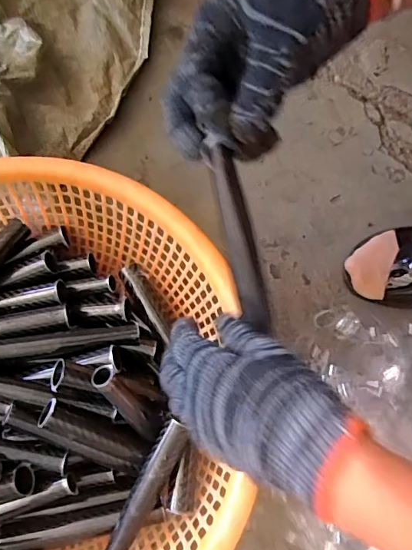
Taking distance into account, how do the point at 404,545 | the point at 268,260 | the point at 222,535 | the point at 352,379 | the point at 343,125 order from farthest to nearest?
the point at 343,125
the point at 268,260
the point at 352,379
the point at 222,535
the point at 404,545

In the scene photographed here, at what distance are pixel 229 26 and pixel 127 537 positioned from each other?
38.2cm

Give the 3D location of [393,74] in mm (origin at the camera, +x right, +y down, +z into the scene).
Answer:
(236, -256, 597)

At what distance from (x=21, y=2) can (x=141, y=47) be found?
163 mm

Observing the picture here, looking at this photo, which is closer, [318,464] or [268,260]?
[318,464]

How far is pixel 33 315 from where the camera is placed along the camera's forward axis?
1.306 ft

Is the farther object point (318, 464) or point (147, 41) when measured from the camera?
point (147, 41)

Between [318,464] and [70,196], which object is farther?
[70,196]

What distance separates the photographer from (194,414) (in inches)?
10.88

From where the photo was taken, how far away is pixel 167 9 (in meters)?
0.605

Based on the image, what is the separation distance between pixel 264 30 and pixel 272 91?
0.033 m

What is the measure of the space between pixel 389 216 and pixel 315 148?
119 millimetres

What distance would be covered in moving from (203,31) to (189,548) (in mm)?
363

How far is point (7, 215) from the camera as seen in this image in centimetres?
43.2

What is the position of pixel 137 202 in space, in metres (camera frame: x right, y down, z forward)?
(-0.062, -0.065, 0.390)

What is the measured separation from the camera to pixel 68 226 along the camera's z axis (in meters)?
0.454

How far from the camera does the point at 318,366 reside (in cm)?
48.4

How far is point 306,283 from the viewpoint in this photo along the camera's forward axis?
0.517 m

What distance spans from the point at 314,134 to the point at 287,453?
432 mm

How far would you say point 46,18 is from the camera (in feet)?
1.833

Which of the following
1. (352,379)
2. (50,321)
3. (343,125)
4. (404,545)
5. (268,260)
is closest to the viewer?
(404,545)

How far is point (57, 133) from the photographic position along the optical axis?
510 millimetres

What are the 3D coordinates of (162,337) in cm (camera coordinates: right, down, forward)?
(-4.5, 6.2, 43.3)
